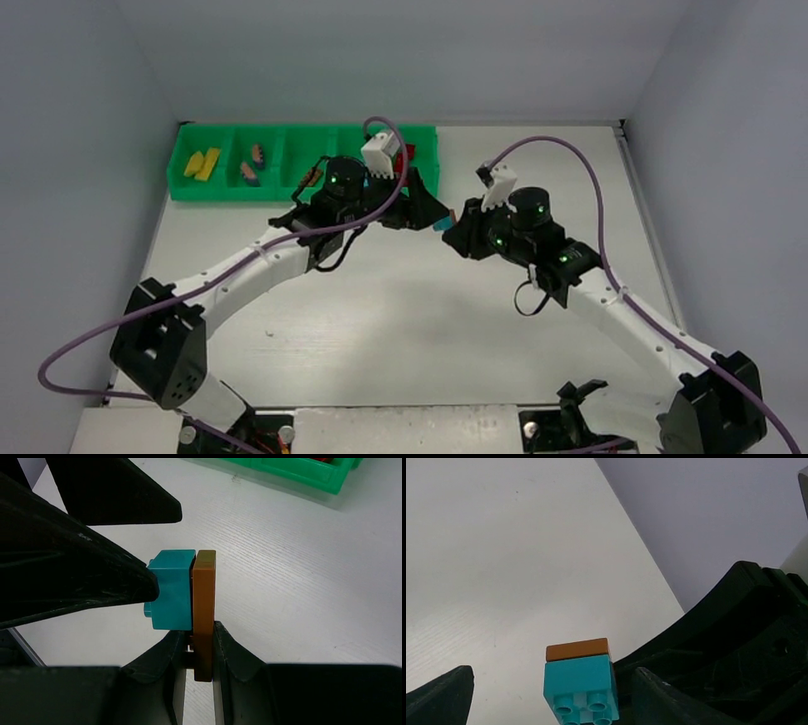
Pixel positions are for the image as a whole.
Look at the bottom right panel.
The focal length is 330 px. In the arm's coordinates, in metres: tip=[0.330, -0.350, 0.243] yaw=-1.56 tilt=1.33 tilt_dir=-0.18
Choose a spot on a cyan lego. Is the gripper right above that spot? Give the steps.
Cyan lego: at (581, 691)
Spot straight below the gripper: (544, 674)
Error right in the image ~ 0.011 m
Error up in the image ~ -0.009 m
Image right, in the arm's axes = (cos(yaw), sin(yaw)) = (cos(-1.56), sin(-1.56)) = (0.011, -1.000)
Image up, in the arm's axes = (-sin(yaw), cos(yaw)) = (1.000, 0.011)
Move = error right * image right + error up * image up = 0.011 * (0.011, -1.000) + (-0.009) * (1.000, 0.011) = (-0.009, -0.011) m
Target = tip + move = (0.330, -0.350) + (-0.009, -0.011) = (0.321, -0.361) m
Distance to move = sqrt((-0.009)**2 + (-0.011)**2) = 0.014 m
Lined up (within 0.02 m)? 0.014 < 0.02, so yes
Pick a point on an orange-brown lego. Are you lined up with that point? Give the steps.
Orange-brown lego: at (578, 649)
Spot straight below the gripper: (544, 674)
Error right in the image ~ 0.015 m
Error up in the image ~ 0.014 m
Image right, in the arm's axes = (cos(yaw), sin(yaw)) = (cos(-1.56), sin(-1.56)) = (0.011, -1.000)
Image up, in the arm's axes = (-sin(yaw), cos(yaw)) = (1.000, 0.011)
Move = error right * image right + error up * image up = 0.015 * (0.011, -1.000) + 0.014 * (1.000, 0.011) = (0.014, -0.015) m
Target = tip + move = (0.330, -0.350) + (0.014, -0.015) = (0.344, -0.365) m
Distance to move = sqrt(0.014**2 + (-0.015)**2) = 0.021 m
Lined up (within 0.02 m)? 0.021 >= 0.02, so no
